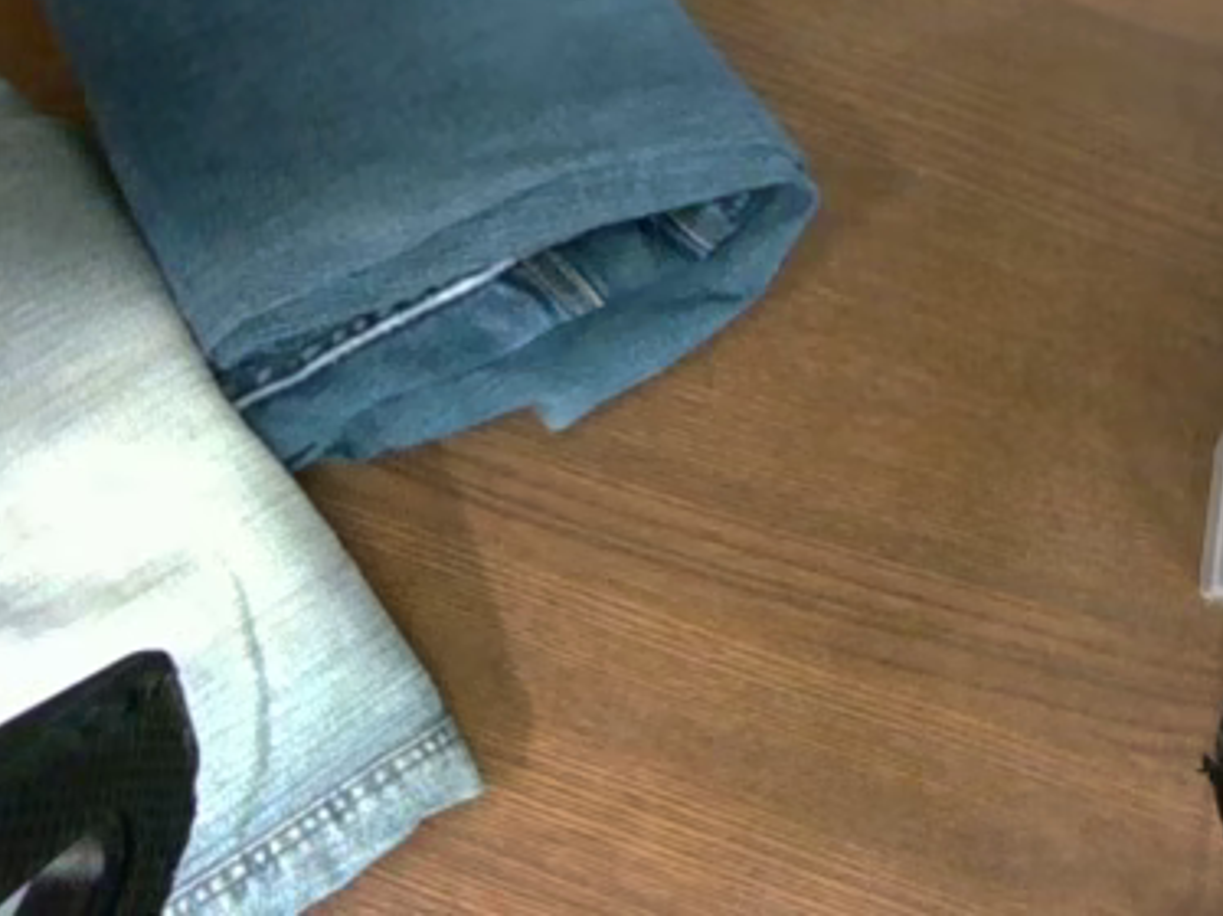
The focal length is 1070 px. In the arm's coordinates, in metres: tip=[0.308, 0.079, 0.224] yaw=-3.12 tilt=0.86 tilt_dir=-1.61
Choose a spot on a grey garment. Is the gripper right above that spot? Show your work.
Grey garment: at (469, 191)
Spot straight below the gripper: (649, 754)
Offset right in the image: about -0.059 m
Offset up in the image: about 0.148 m
Image right, in the arm's axes = (cos(yaw), sin(yaw)) = (cos(-3.12), sin(-3.12)) = (-1.000, -0.022)
Image up, in the arm's axes = (-sin(yaw), cos(yaw)) = (0.022, -1.000)
Move = offset right * image right + offset up * image up = -0.059 * (-1.000, -0.022) + 0.148 * (0.022, -1.000) = (0.062, -0.147) m
Goal = tip + move = (0.308, 0.079) + (0.062, -0.147) = (0.370, -0.068) m
Distance to move = sqrt(0.062^2 + (-0.147)^2) = 0.160 m
Lined up (within 0.02 m)? 0.160 >= 0.02, so no
